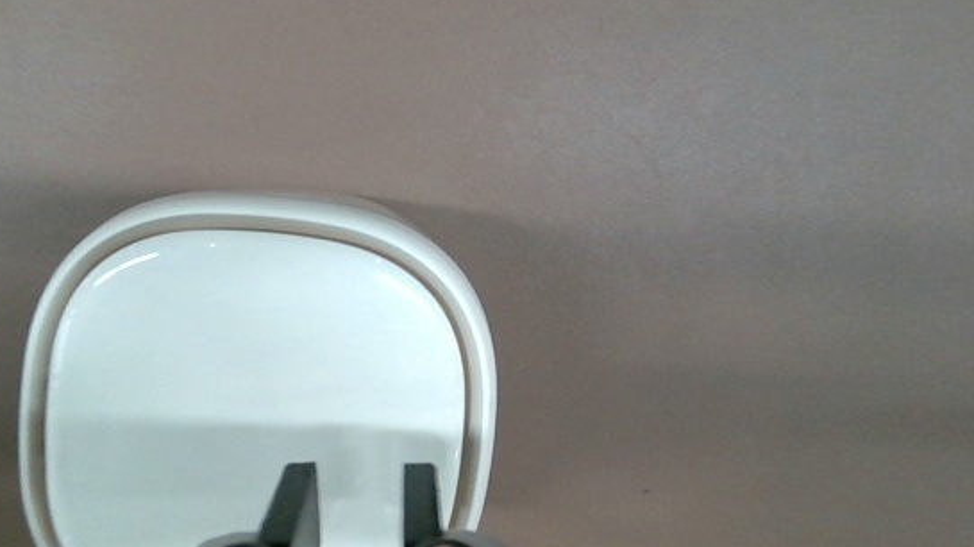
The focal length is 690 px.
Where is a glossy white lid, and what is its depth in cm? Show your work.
Location: (226, 336)
Edges: (23, 399), (492, 441)
Span in the image = sqrt((492 - 23)^2 + (441 - 399)^2) = 471 px
Real span: about 12.8 cm
Depth = focal length * real span / span in the image = 690 * 12.8 / 471 = 18.8 cm
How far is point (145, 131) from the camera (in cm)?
30.7
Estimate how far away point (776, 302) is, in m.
0.327
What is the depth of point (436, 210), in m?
0.315
